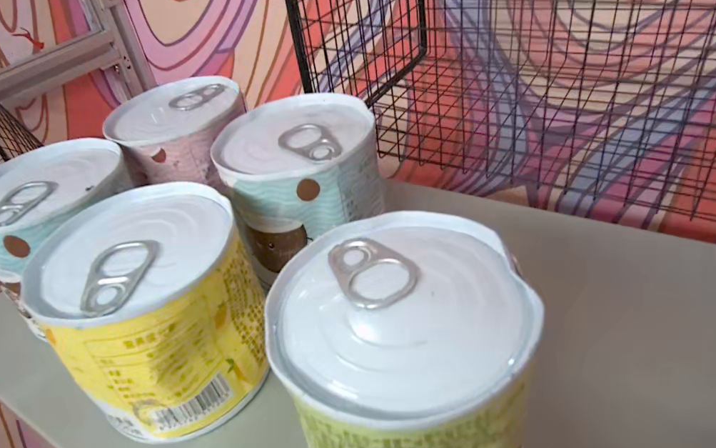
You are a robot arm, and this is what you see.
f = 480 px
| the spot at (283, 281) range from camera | 142mm |
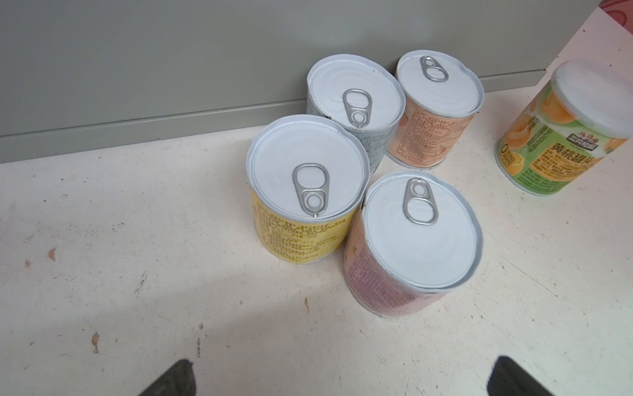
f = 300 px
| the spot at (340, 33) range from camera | 230mm |
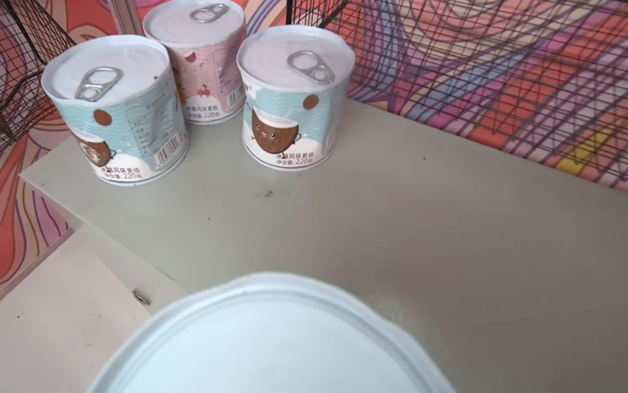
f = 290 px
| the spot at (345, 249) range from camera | 184mm |
